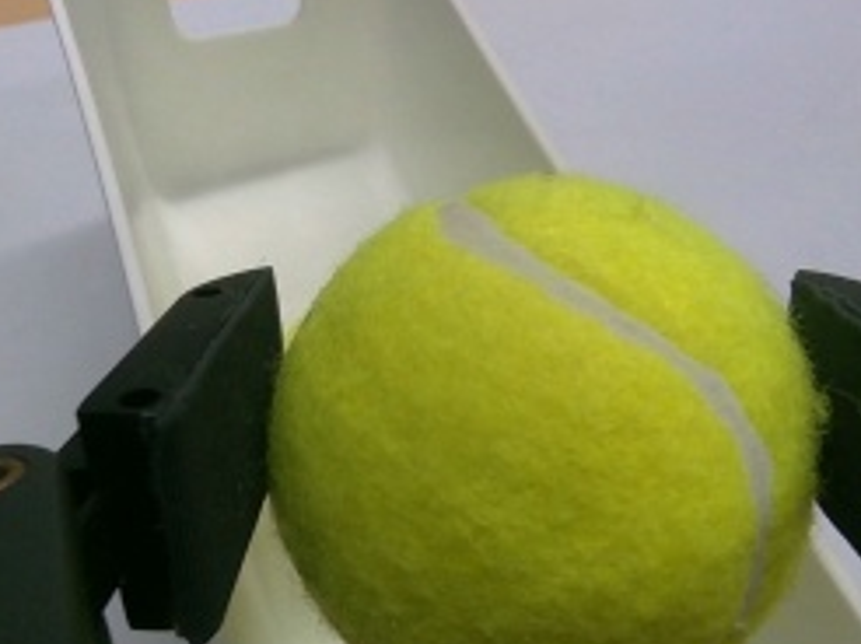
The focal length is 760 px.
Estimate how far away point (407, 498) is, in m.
0.082
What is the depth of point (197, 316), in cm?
9.3
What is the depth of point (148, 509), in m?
0.076
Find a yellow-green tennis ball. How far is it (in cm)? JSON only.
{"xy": [547, 414], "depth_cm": 7.7}
